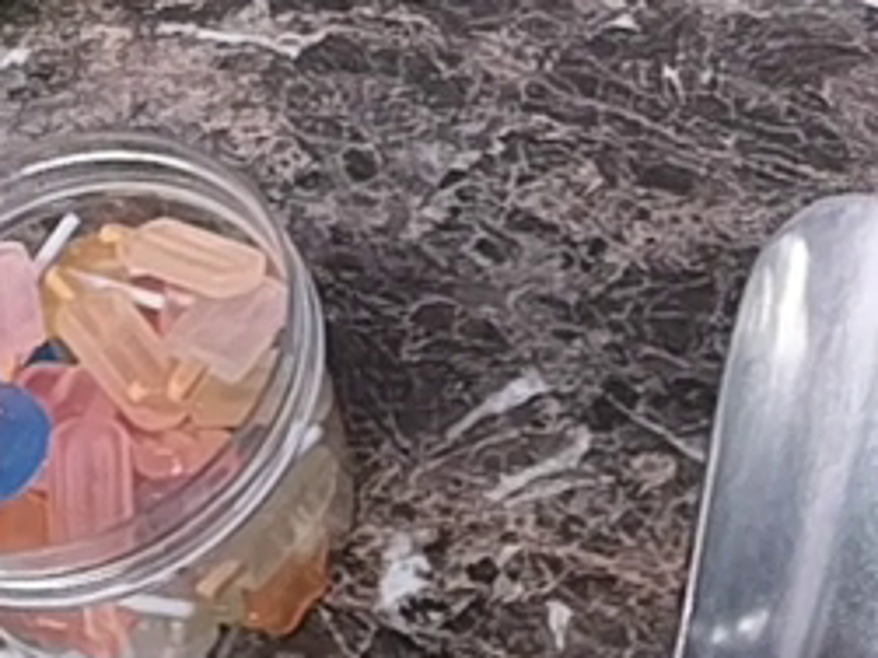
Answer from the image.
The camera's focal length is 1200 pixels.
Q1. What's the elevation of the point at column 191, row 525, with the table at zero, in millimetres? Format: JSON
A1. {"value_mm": 55}

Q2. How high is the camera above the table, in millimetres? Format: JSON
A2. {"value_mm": 211}

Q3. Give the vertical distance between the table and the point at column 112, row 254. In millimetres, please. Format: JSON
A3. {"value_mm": 49}

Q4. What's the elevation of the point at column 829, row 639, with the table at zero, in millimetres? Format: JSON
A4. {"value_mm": 44}

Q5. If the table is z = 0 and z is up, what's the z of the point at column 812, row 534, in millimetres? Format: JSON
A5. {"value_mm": 51}

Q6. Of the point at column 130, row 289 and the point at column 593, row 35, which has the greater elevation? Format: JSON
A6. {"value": "point at column 130, row 289"}

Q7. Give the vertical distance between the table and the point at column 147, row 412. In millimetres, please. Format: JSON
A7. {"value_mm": 51}

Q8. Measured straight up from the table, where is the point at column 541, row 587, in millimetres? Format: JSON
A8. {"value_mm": 0}

